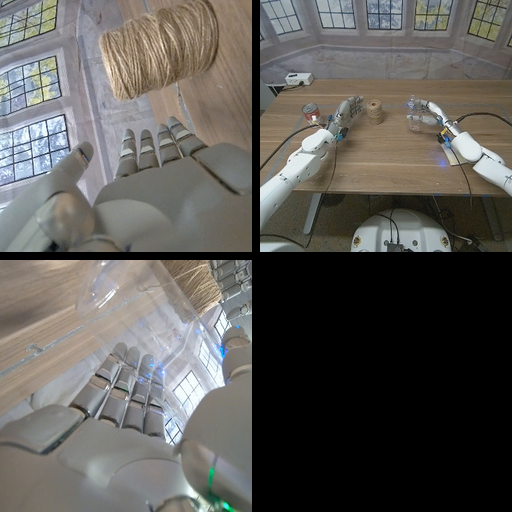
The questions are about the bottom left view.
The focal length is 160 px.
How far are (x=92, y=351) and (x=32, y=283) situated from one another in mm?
404

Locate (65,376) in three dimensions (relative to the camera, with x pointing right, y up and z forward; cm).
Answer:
(-18.1, 2.6, 50.9)

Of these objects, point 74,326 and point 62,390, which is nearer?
point 74,326

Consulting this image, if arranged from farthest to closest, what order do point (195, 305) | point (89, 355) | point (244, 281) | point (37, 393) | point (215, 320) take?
point (215, 320), point (89, 355), point (37, 393), point (244, 281), point (195, 305)

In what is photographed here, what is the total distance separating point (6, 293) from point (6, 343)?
7.0 cm

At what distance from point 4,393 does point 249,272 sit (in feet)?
1.634

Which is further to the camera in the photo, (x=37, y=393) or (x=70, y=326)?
(x=37, y=393)

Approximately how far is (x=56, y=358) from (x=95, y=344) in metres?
0.165

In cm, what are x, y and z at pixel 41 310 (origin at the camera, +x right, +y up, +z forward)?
(-8.1, 6.8, 16.8)

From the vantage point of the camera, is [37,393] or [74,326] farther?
[37,393]

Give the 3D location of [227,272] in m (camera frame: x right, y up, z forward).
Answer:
(0.205, 0.210, 0.293)

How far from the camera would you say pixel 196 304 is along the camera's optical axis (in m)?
0.234

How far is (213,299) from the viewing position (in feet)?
0.745

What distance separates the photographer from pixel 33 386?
15.76 inches

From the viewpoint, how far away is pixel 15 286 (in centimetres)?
12.5

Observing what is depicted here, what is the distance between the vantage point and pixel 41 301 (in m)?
0.156

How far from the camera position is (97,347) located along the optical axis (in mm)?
542

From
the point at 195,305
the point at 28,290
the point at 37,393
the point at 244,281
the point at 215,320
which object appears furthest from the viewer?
the point at 215,320

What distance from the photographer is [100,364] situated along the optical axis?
1.832 feet

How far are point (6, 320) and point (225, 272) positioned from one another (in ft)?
1.213

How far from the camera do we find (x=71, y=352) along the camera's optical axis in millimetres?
375

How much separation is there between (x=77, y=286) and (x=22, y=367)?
15.3 cm

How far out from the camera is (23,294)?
13.6 cm
